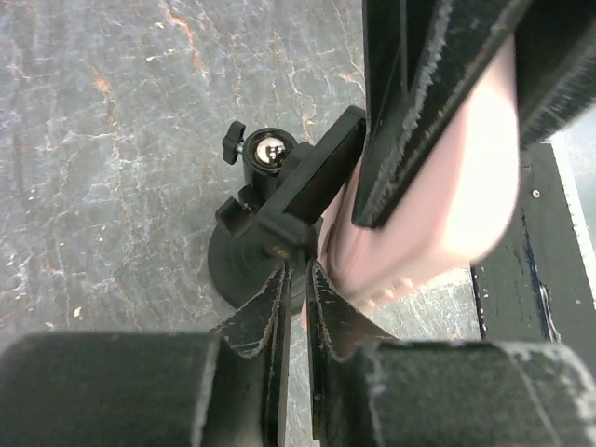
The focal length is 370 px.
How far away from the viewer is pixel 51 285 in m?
0.307

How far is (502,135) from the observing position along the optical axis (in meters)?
0.070

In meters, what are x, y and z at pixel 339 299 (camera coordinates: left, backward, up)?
(-0.010, -0.102, -0.021)

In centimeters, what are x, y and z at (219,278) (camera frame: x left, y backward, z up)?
(7.1, -30.8, -4.6)

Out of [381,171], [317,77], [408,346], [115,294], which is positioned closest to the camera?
[408,346]

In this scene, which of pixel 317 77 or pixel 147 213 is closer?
pixel 147 213

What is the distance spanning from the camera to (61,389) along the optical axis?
3.1 cm

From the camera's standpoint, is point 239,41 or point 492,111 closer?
point 492,111

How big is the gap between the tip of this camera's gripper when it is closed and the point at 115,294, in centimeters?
22.9

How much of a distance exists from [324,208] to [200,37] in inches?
13.56

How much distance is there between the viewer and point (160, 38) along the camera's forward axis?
1.307 ft

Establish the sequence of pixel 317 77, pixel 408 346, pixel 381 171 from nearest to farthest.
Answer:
pixel 408 346
pixel 381 171
pixel 317 77

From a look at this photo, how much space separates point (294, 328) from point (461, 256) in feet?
0.141

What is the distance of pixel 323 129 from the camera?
37.9 cm

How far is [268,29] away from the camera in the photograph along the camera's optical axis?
0.415 meters

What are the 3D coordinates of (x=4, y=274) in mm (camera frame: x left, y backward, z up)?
(254, -307, -42)

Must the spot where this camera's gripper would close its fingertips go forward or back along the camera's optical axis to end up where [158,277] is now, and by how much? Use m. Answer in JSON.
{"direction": "forward", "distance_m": 0.168}

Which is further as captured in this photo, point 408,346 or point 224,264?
point 224,264

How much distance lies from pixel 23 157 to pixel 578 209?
55.2 cm

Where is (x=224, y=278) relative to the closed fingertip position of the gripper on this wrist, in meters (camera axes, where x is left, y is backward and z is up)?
(0.064, -0.158, -0.027)

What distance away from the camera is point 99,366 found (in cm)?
3.3

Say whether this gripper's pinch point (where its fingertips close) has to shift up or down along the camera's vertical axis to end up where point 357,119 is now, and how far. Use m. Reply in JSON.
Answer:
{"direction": "up", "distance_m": 0.062}

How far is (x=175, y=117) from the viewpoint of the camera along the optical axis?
14.52 inches

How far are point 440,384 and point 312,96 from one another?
1.282 ft

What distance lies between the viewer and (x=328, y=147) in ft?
0.488

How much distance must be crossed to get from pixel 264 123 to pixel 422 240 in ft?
1.070

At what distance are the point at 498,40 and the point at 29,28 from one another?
49.4cm
